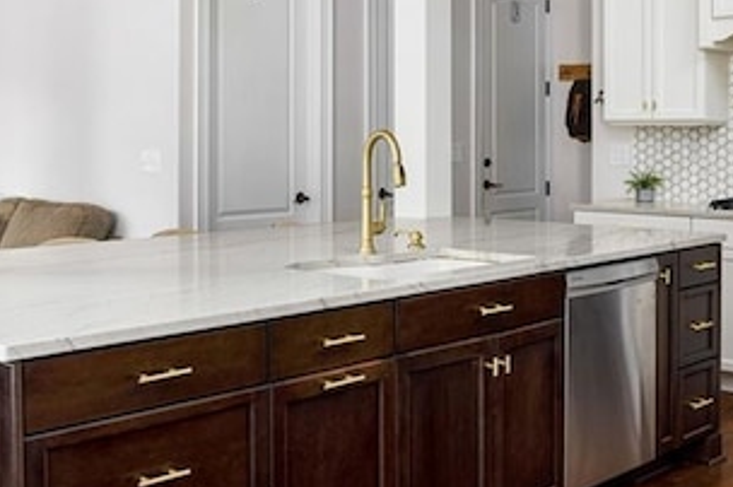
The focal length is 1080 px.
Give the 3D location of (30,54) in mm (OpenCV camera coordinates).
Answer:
(-1898, -1066, 5934)

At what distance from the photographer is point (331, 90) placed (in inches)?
222

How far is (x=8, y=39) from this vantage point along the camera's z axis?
611 centimetres

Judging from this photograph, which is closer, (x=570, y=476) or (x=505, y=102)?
(x=570, y=476)

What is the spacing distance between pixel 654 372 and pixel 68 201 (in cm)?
325

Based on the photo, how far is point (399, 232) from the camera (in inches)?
159

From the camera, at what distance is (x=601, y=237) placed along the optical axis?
3993 millimetres

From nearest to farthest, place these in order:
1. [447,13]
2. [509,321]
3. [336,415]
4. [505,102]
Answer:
[336,415], [509,321], [447,13], [505,102]

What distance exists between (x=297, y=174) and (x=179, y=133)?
79 centimetres

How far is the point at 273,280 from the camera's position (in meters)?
2.78

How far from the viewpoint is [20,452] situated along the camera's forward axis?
200 cm

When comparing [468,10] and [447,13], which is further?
[468,10]

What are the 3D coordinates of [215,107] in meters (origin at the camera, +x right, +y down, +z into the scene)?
(-0.73, -0.66, 5.18)

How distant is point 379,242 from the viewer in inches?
150

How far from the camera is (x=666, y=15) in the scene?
18.2 ft

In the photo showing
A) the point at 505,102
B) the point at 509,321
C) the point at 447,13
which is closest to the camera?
the point at 509,321

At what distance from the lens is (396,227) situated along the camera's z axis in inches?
168

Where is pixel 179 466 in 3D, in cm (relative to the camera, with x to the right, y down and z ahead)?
(-39, 46, 228)

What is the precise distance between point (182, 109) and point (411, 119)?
111 cm

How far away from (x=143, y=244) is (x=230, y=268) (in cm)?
71

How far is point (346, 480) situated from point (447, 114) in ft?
7.89

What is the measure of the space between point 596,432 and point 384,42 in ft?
9.86

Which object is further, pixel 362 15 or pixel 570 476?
pixel 362 15
